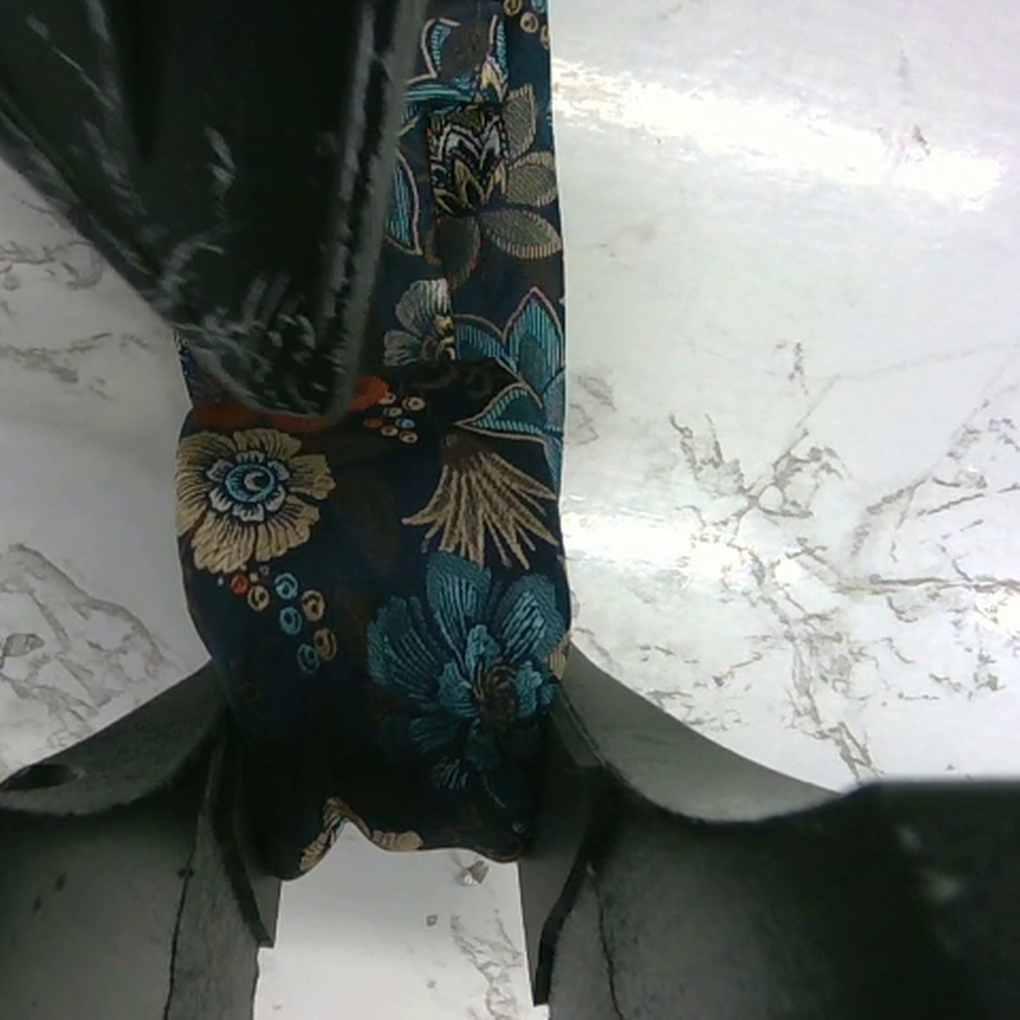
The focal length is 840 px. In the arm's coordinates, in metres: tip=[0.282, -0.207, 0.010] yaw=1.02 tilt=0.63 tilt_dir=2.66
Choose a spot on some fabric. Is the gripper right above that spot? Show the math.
Fabric: at (379, 593)
Where the gripper would land: (402, 617)
Gap right in the image ~ 0.001 m
Gap up in the image ~ 0.024 m
Image right, in the arm's axes = (cos(yaw), sin(yaw)) = (cos(1.02), sin(1.02)) = (0.523, 0.852)
Image up, in the arm's axes = (-sin(yaw), cos(yaw)) = (-0.852, 0.523)
Move = gap right * image right + gap up * image up = 0.001 * (0.523, 0.852) + 0.024 * (-0.852, 0.523) = (-0.020, 0.013) m
New position = tip + move = (0.282, -0.207) + (-0.020, 0.013) = (0.262, -0.194) m
Distance to move = sqrt((-0.020)**2 + 0.013**2) = 0.024 m
Lined up (within 0.02 m)? 0.024 >= 0.02, so no
